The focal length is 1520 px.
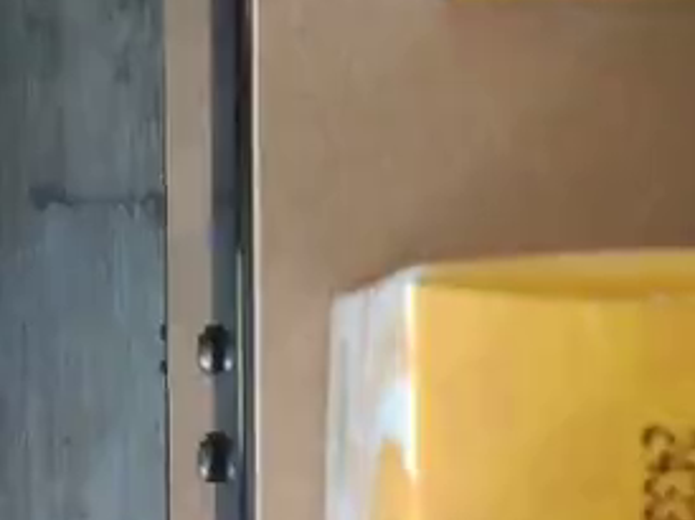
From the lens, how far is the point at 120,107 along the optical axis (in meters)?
0.973

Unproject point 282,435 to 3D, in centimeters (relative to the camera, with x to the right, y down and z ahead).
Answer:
(-1.0, 2.7, 23.9)

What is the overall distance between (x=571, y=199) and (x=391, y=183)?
0.029m

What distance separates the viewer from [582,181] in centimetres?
24.7

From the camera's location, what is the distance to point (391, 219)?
24.2 cm

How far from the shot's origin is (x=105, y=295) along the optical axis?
0.967 m

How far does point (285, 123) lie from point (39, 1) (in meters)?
0.766

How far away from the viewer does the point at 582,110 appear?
247 millimetres

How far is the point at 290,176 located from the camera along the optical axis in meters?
0.240

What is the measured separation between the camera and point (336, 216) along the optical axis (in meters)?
0.241

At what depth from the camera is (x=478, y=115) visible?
0.803ft

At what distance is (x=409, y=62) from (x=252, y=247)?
39 millimetres

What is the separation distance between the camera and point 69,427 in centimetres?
96.0

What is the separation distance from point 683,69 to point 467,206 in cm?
4.2

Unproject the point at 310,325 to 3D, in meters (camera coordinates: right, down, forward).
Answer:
(-0.006, 0.010, 0.240)

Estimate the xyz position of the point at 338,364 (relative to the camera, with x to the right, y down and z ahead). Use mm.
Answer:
(-1, 15, 215)

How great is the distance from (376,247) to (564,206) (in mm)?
31
